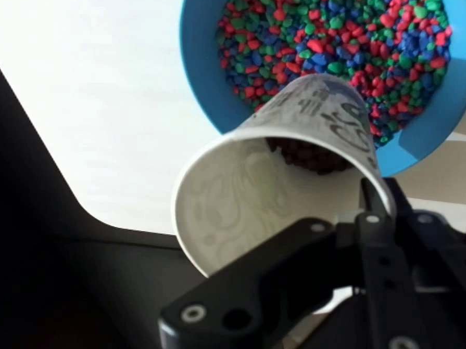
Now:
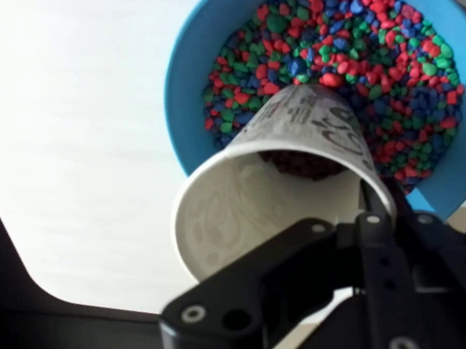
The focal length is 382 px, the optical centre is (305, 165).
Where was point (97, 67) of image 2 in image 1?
[119, 16]
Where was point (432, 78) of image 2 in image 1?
[423, 21]
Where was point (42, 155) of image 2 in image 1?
[79, 99]
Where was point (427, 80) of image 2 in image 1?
[418, 23]
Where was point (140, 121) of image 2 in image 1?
[162, 65]
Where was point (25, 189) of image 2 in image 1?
[67, 129]
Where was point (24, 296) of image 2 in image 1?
[75, 225]
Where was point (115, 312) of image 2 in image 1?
[155, 239]
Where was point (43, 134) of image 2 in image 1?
[78, 79]
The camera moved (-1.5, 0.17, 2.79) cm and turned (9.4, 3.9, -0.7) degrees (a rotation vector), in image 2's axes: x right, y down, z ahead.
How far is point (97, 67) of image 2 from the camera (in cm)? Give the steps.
Same point in image 1: (119, 16)
Lens distortion: small
Corrected for the turn = (119, 16) rotated by (-9.4, -3.9, 0.7) degrees = (97, 78)
Parallax in y = 78 − 67 = 11 px
Pixels from centre = 78 − 165 = -87 px
Depth = (focal length × move down − pixels from centre × move ahead) ÷ parallax = (382 × 0.17 − (-87) × 2.79) ÷ 11 = (64.94 − (-242.73)) ÷ 11 = 307.67 ÷ 11 = 28.0 cm
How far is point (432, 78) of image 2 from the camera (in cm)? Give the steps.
Same point in image 1: (423, 21)
Lens distortion: small
Corrected for the turn = (423, 21) rotated by (-9.4, -3.9, 0.7) degrees = (392, 92)
Parallax in x = 392 − 432 = -40 px
Pixels from centre = 392 − 305 = 87 px
Depth = (focal length × move right − pixels from centre × move ahead) ÷ parallax = (382 × (-1.5) − 87 × 2.79) ÷ (-40) = (-573 − 242.73) ÷ (-40) = -815.73 ÷ (-40) = 20.4 cm
